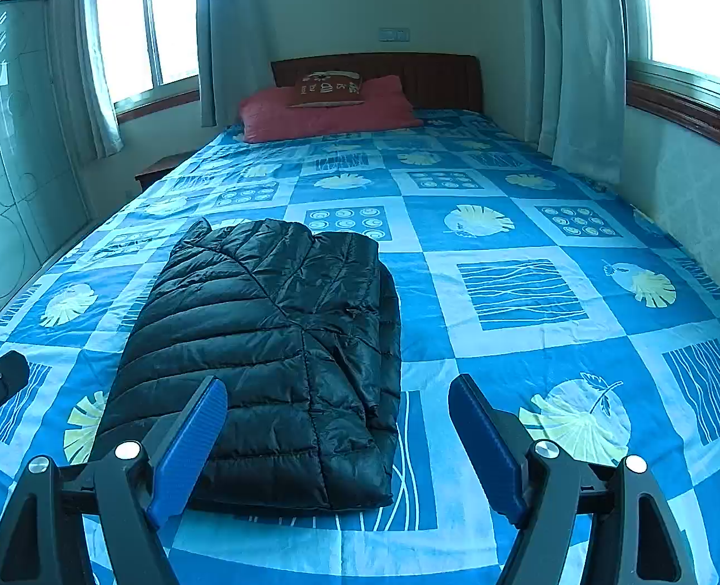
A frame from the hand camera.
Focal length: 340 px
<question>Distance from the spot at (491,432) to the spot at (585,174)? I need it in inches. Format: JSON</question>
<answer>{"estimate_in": 34.8}</answer>
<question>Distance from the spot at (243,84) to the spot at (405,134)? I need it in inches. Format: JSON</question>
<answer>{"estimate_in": 39.8}</answer>
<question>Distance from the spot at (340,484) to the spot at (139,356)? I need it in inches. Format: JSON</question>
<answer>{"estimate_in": 8.2}</answer>
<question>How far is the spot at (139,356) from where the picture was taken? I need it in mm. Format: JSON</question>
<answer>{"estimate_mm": 255}</answer>
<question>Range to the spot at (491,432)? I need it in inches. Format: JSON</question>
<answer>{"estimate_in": 3.3}</answer>
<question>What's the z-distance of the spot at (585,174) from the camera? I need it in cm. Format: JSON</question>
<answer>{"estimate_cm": 69.7}</answer>
